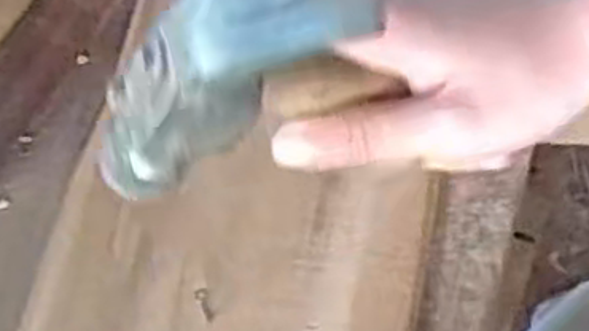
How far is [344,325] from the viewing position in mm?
451

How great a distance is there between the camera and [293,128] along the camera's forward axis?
1.108 feet

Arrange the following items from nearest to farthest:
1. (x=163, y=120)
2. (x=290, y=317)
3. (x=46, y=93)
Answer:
(x=163, y=120) < (x=290, y=317) < (x=46, y=93)

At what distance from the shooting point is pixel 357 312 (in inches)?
17.83

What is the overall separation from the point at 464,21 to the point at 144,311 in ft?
0.606

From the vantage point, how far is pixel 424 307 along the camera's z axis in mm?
460

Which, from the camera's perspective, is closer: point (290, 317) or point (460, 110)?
point (460, 110)

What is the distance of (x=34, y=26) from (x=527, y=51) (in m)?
0.243

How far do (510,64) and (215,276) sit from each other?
170 mm

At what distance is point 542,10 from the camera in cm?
34.4

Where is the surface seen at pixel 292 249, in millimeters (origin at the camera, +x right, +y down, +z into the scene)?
(-1, 34, 459)

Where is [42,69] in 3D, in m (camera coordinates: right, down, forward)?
(-0.111, -0.042, 0.497)

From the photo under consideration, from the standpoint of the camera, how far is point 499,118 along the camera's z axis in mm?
337

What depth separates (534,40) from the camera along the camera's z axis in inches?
13.36

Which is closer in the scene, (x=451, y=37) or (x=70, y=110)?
(x=451, y=37)

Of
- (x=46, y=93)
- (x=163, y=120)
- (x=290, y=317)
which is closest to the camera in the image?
(x=163, y=120)

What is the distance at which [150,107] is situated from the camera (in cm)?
31.8

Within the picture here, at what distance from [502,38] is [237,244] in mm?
164

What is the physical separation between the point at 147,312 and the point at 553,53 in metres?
0.197

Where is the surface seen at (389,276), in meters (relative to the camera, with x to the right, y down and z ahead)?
(0.039, 0.046, 0.457)

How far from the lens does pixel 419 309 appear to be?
0.456 meters

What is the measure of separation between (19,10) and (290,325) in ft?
0.602
